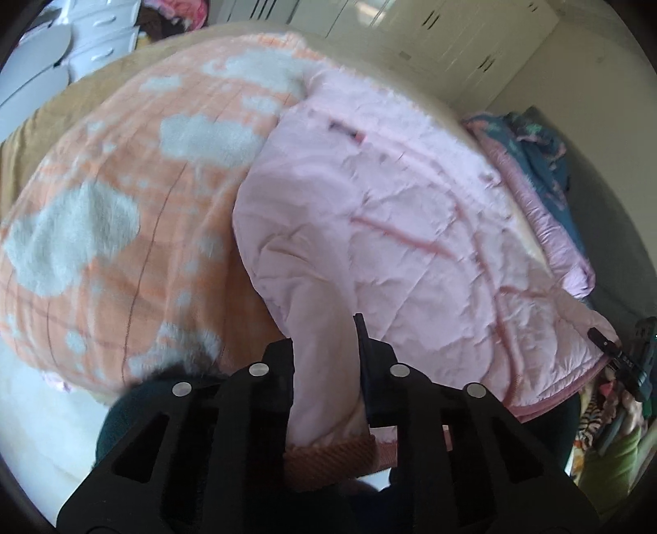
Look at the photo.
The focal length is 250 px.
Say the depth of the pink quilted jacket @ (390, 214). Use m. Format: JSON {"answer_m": 0.241}
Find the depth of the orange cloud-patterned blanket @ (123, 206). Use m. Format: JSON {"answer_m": 0.142}
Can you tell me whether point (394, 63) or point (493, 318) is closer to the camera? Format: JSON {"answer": "point (493, 318)"}
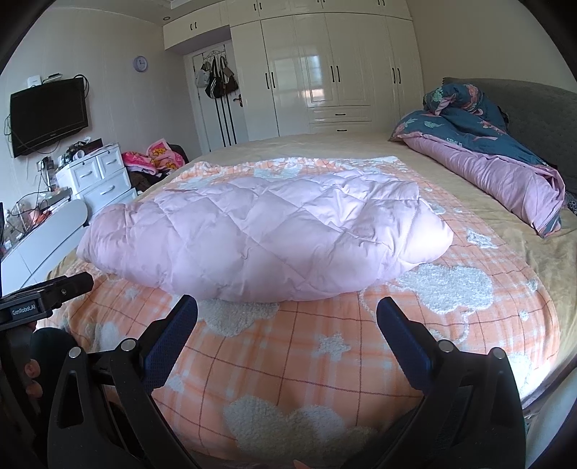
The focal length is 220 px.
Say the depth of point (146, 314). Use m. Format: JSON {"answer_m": 0.266}
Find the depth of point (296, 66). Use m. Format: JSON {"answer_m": 2.080}
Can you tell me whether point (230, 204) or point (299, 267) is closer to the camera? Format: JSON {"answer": "point (299, 267)"}
